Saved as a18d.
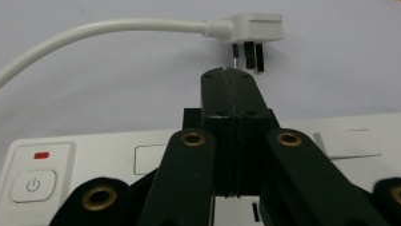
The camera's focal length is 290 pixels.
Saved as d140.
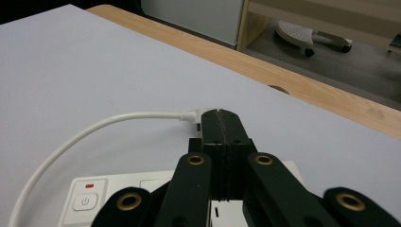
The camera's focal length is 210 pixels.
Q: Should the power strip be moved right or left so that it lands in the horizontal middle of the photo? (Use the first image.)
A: left
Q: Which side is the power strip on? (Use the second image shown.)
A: left
